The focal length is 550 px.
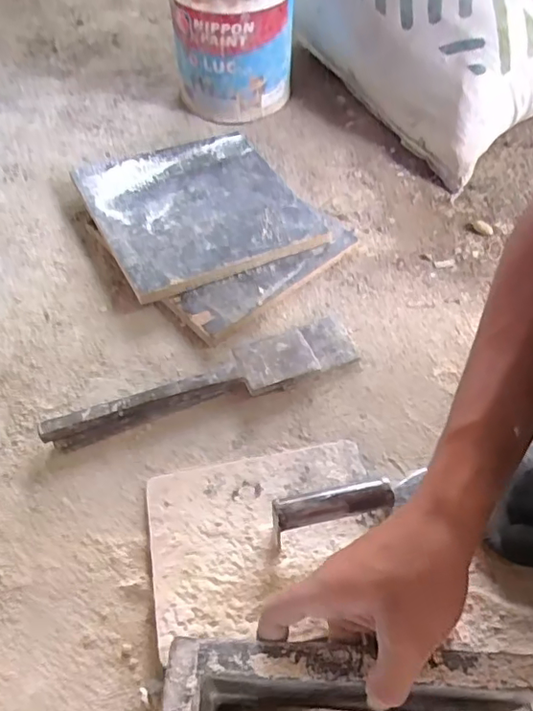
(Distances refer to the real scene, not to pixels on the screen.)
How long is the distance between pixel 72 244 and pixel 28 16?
57.0 centimetres

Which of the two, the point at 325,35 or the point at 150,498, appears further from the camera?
the point at 325,35

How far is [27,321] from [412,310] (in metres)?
0.433

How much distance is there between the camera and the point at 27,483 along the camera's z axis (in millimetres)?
505

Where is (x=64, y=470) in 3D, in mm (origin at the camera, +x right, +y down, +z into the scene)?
(-189, 108, 513)

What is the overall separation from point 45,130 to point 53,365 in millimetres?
407

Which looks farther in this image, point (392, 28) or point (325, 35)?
point (325, 35)

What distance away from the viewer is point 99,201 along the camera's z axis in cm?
66.2

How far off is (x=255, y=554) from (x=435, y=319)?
342 millimetres

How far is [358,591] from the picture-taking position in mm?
299

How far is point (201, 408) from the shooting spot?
554mm

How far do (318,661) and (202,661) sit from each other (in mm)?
69

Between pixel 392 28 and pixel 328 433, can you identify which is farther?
pixel 392 28

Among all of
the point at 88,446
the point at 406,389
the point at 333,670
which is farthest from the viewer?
the point at 406,389

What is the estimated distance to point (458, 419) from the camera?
323 millimetres

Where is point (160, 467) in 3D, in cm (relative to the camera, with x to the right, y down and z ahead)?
(-10.1, 10.6, 52.3)

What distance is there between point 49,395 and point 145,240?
0.683 ft

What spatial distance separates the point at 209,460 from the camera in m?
0.529

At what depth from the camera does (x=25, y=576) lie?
18.26 inches

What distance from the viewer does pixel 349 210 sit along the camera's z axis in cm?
75.2

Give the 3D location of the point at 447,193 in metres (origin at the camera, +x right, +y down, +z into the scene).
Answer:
(0.256, -0.231, 0.779)

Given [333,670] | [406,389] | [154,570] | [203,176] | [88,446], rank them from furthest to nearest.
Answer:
[203,176] → [406,389] → [88,446] → [154,570] → [333,670]

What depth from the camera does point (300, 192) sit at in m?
0.769
